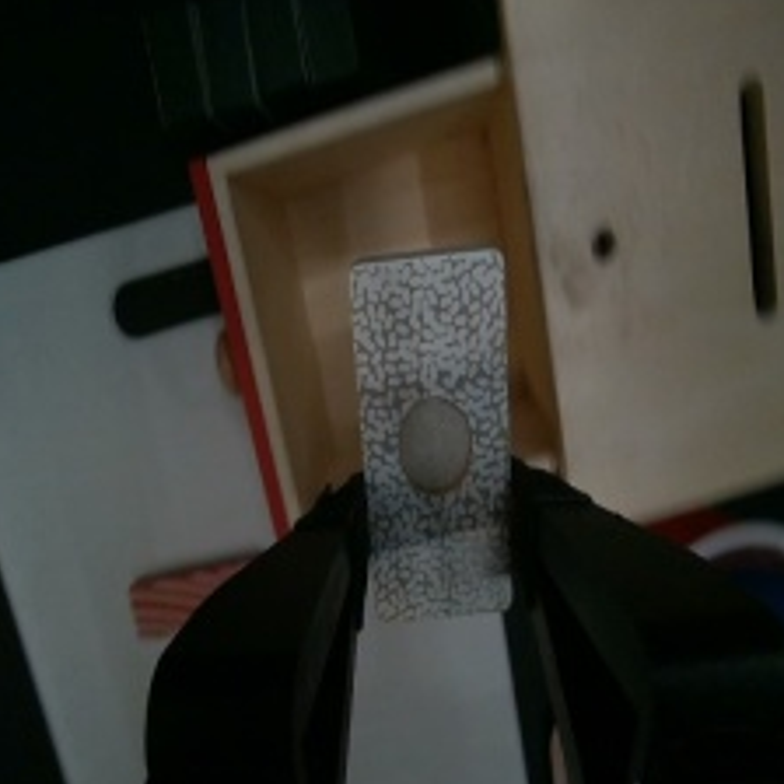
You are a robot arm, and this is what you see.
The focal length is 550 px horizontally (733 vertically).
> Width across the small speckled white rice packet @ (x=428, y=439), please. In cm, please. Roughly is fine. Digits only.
3
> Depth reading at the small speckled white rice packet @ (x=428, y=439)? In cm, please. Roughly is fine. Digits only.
13
